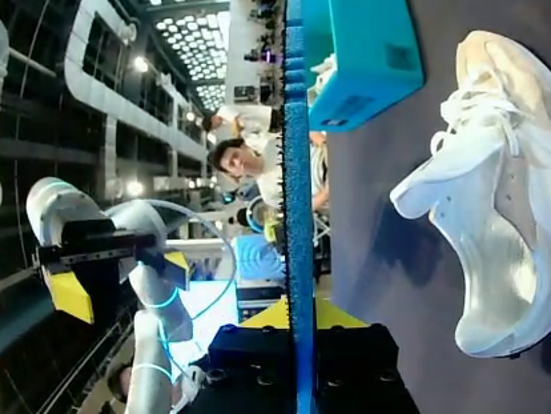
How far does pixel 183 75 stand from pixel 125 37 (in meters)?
2.217

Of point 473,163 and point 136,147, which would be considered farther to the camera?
point 136,147

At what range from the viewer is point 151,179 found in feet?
24.562

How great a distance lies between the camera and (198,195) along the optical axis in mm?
7800

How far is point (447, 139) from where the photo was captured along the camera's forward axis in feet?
0.627

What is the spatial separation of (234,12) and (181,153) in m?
4.223

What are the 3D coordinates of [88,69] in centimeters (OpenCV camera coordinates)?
(-435.7, -299.7, 476.3)

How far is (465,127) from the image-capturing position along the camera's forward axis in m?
0.167

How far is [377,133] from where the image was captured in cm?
52.9

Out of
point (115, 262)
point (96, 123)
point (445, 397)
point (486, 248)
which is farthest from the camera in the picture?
point (96, 123)

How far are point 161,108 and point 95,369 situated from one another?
24.256ft

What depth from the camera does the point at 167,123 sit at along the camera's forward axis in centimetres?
770.8

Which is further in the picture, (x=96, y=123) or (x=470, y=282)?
(x=96, y=123)

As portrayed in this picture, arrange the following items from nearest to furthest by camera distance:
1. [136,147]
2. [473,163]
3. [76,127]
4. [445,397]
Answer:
[473,163]
[445,397]
[76,127]
[136,147]

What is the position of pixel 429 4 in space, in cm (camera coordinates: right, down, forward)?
(21.6, -29.6, 28.3)

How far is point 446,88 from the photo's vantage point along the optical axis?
296mm

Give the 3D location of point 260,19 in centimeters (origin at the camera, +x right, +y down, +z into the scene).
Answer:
(-49.8, -464.1, 584.9)

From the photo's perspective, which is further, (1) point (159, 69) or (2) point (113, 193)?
(1) point (159, 69)

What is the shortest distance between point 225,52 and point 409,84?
303.35 inches

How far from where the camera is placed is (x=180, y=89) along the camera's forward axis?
7.635m

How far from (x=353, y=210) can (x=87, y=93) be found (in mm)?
6581

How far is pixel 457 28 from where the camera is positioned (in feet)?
0.802

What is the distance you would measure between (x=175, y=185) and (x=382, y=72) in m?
8.031
